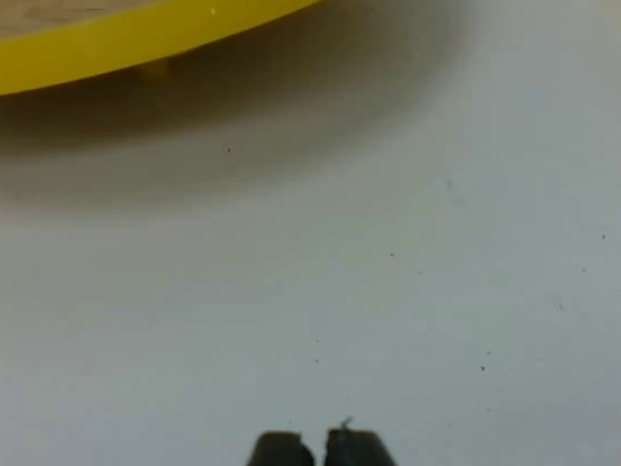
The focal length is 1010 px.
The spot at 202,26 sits 12.4 in from the camera.
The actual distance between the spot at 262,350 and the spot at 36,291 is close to 3.5 in.
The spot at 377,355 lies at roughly 12.2 in from the camera.
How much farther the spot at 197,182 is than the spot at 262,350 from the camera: 2.8 in.
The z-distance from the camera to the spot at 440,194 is 14.4 in.
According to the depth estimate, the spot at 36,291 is 13.7 in from the camera.
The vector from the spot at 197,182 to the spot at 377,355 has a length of 4.5 in.
